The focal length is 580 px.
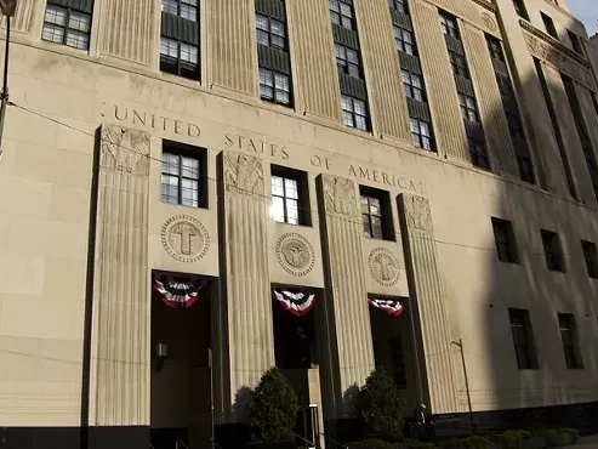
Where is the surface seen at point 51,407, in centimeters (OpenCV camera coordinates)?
(-716, 529, 1646)

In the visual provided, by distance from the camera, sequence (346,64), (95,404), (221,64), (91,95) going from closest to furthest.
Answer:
(95,404), (91,95), (221,64), (346,64)

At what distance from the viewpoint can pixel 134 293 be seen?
727 inches

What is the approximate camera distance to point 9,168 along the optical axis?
703 inches

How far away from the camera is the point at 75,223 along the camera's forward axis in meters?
18.5

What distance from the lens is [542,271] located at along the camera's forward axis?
3372cm

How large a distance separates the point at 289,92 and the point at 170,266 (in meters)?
10.7

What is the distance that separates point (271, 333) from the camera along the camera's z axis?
69.1 feet

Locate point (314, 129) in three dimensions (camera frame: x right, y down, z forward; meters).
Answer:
(0.69, -4.24, 26.05)

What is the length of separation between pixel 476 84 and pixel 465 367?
18391 millimetres

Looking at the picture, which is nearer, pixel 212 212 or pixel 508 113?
pixel 212 212

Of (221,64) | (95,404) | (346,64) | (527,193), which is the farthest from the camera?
(527,193)

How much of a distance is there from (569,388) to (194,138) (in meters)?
24.2

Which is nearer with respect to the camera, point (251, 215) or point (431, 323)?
point (251, 215)

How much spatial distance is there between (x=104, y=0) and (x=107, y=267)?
11.1 m

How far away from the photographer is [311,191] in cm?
2464

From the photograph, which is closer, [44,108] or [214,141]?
[44,108]

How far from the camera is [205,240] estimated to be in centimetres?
2096

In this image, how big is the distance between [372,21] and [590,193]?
21.1 meters

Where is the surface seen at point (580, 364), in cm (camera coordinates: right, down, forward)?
(1565, 782, 3353)

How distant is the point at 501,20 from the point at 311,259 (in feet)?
93.0

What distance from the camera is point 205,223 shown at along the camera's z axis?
21.2 meters

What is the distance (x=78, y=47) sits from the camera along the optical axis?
21342mm
